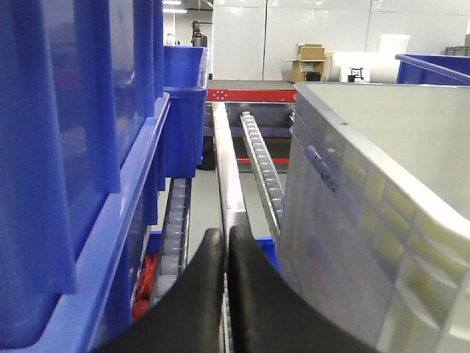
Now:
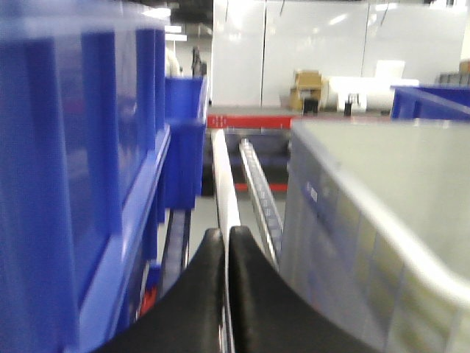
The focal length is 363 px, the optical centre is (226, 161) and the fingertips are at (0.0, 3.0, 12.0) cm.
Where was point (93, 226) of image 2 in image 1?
[91, 184]
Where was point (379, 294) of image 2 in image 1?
[387, 242]
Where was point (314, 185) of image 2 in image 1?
[318, 147]
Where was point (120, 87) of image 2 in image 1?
[116, 53]
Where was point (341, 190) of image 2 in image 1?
[348, 145]
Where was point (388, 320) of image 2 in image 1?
[396, 267]
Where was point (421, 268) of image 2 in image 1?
[434, 212]
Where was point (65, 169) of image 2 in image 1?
[55, 120]
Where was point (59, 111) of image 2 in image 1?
[47, 59]
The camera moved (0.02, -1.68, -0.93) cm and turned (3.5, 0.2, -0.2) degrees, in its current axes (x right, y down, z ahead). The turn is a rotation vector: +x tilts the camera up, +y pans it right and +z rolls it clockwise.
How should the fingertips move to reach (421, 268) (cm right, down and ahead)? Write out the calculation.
Same point in image 1: (434, 212)
Lens distortion: small
Without the rotation = (434, 212) rotated by (-3.5, -0.2, 0.2) degrees = (434, 235)
Parallax in y = 235 - 268 = -33 px
Pixels from centre = 235 - 161 = 74 px
Depth = (focal length · move down - pixels from centre · move ahead) / parallax = (363 · (-1.68) - 74 · (-0.93)) / (-33) = (-609.84 - (-68.82)) / (-33) = -541.02 / (-33) = 16.4 cm
Right of the camera = (x - centre x) · depth / focal length = (421 - 226) · 16.4 / 363 = 8.8 cm
Down from the camera = (y - centre y) · depth / focal length = (268 - 161) · 16.4 / 363 = 4.8 cm
From the fingertips = (right, down, depth) - fingertips = (8.8, 4.8, 16.4) - (0.0, 3.0, 12.0) = (8.8, 1.8, 4.4) cm
Would closing now pinch that exact spot? no
